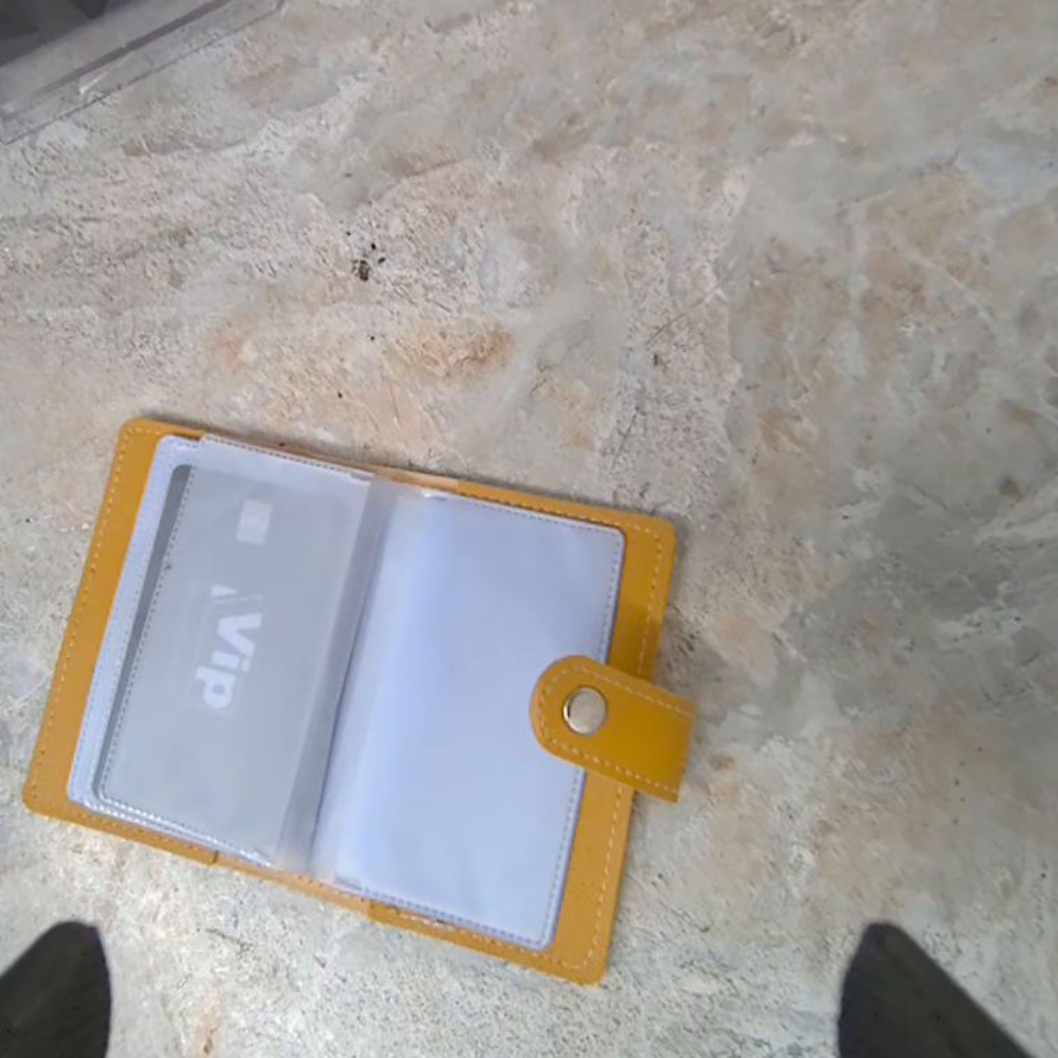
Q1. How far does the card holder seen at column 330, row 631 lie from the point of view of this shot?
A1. about 244 millimeters

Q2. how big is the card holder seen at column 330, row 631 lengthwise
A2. about 167 millimeters

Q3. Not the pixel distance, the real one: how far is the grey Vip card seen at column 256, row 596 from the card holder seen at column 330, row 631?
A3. about 23 millimeters

